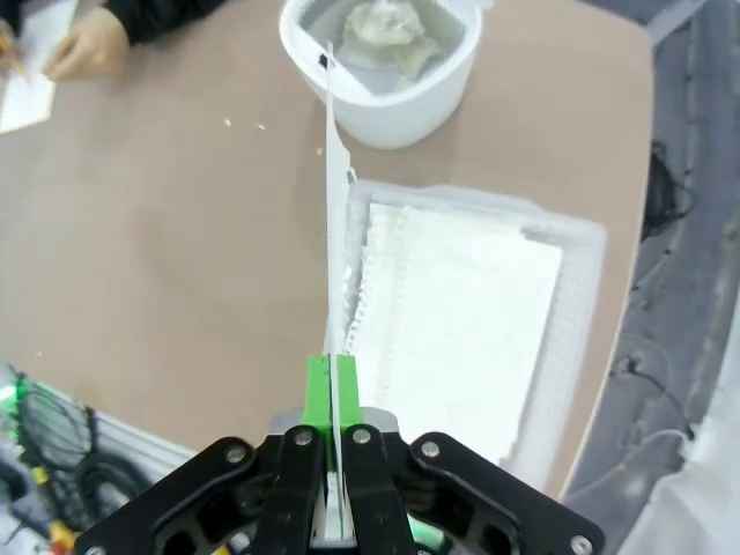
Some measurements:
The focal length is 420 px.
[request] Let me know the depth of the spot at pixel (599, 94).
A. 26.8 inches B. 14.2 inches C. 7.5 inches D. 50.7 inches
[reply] B
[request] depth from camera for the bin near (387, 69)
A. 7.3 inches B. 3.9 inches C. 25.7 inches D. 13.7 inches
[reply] D
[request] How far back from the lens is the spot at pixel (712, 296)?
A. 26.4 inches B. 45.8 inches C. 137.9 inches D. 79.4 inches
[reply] B
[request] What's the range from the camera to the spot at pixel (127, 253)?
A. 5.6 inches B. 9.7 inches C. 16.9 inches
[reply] C
